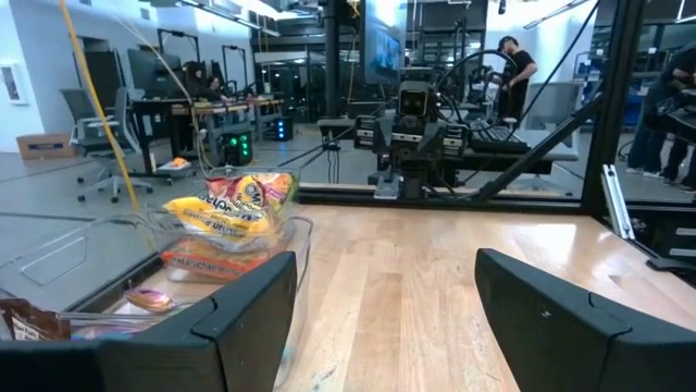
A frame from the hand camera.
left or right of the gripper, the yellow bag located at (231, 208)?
Left.
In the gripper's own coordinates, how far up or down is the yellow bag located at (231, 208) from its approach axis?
0.113 m down.
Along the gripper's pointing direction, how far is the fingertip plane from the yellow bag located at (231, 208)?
0.331 m.
